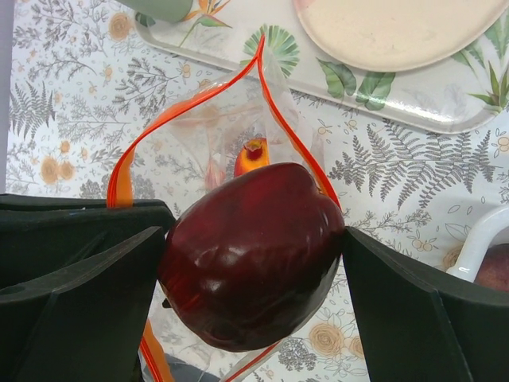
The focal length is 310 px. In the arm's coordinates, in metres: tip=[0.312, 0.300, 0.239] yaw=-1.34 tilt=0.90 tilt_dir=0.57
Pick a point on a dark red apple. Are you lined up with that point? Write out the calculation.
Dark red apple: at (246, 278)
Spot straight below the gripper: (251, 234)
Offset right in the picture ≈ 0.013 m
Offset up in the picture ≈ -0.009 m
Picture right, in the arm's axes = (cos(yaw), sin(yaw)) = (cos(-1.34), sin(-1.34)) = (0.229, -0.973)
Picture up, in the arm's axes = (-sin(yaw), cos(yaw)) = (0.973, 0.229)
Move = offset right · picture right + offset up · picture up = 0.013 · (0.229, -0.973) + (-0.009) · (0.973, 0.229) = (-0.006, -0.015) m
New position = tip + move = (0.312, 0.300) + (-0.006, -0.015) = (0.306, 0.285) m
Length of the move = √((-0.006)² + (-0.015)²) = 0.016 m
Lined up (within 0.02 m)? 0.016 < 0.02, so yes
